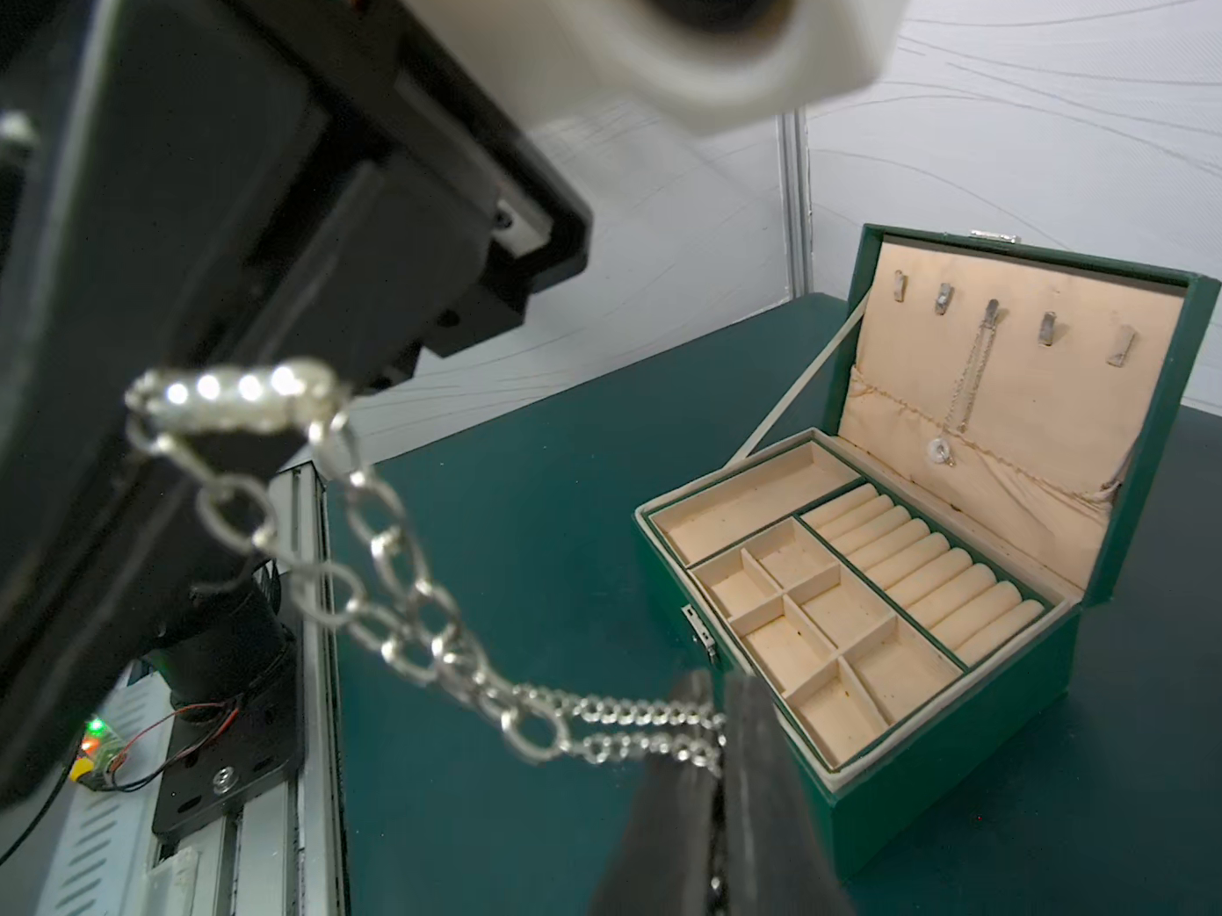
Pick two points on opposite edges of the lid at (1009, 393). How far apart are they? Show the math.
Physical size: about 21.1 cm
Opposite edges: (851, 340), (1163, 445)
Apparent size = sqrt((1163 - 851)^2 + (445 - 340)^2) = 329 px
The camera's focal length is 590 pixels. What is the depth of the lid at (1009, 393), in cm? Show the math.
Depth = focal length * physical size / apparent size = 590 * 21.1 / 329 = 37.8 cm
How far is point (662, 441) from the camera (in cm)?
63.6
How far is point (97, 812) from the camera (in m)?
0.34
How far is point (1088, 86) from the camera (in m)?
0.57
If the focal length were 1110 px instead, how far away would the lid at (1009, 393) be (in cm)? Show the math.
Depth = focal length * physical size / apparent size = 1110 * 21.1 / 329 = 71.2 cm
